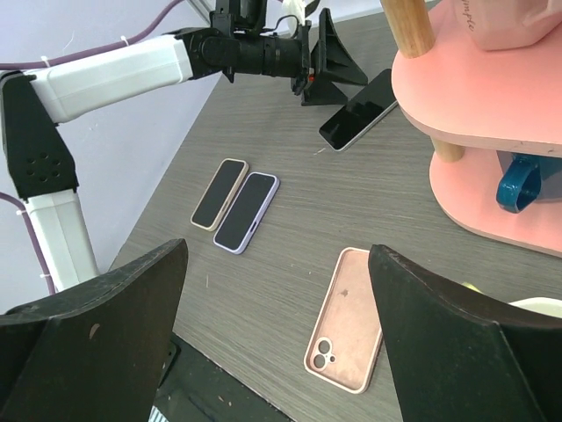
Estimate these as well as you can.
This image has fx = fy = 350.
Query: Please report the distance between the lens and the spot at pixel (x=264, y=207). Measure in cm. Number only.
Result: 58.5
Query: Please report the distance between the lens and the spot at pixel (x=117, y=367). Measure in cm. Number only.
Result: 8.9
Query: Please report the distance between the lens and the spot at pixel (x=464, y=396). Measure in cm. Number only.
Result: 7.3
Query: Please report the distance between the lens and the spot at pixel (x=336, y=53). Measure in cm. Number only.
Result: 50.4
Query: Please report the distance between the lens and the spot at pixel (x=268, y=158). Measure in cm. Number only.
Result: 64.8
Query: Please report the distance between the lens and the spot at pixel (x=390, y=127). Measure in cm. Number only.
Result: 52.5
